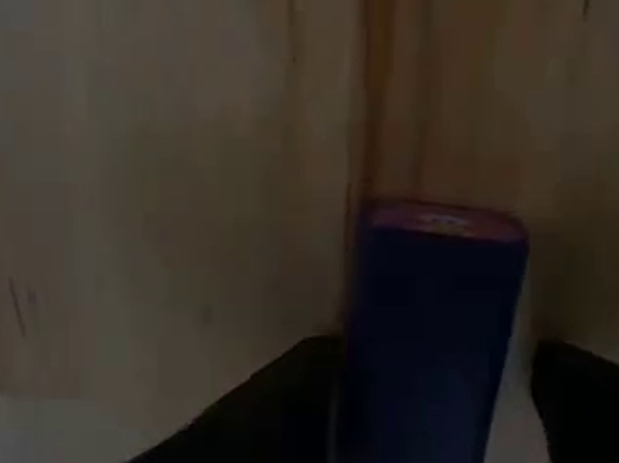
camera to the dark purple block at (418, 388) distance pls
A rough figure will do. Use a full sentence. The estimated depth of the dark purple block at (418, 388) from the camera is 9 cm.
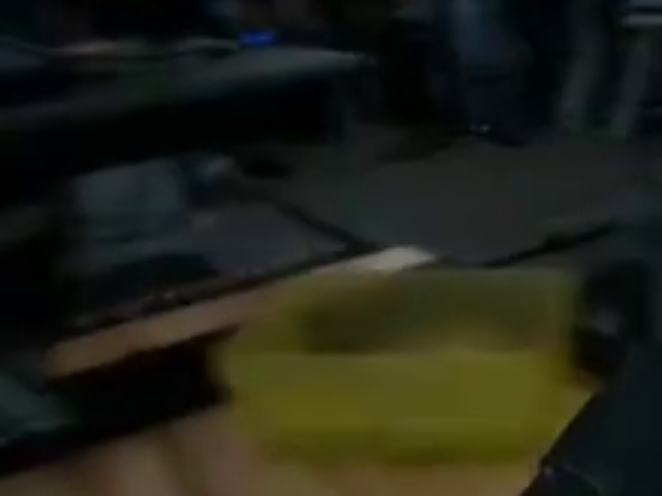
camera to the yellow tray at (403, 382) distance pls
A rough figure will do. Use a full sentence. The estimated depth of the yellow tray at (403, 382) from the camera is 54 cm.
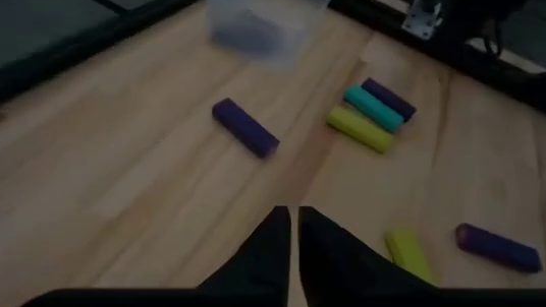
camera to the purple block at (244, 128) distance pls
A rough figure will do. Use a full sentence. The estimated depth of the purple block at (244, 128) from the camera is 33 cm.
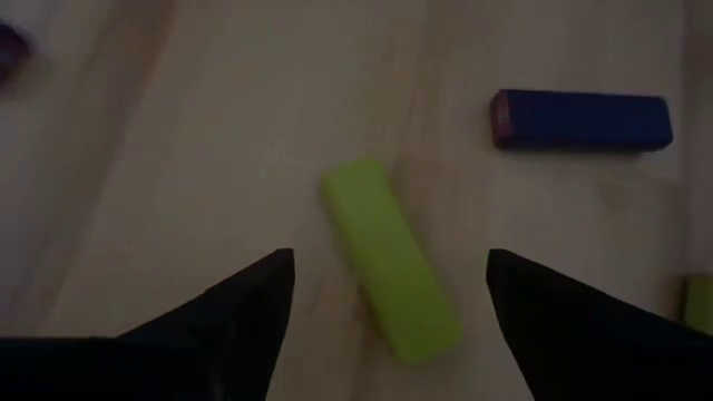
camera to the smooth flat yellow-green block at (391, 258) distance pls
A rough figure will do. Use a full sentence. The estimated depth of the smooth flat yellow-green block at (391, 258) from the camera is 13 cm.
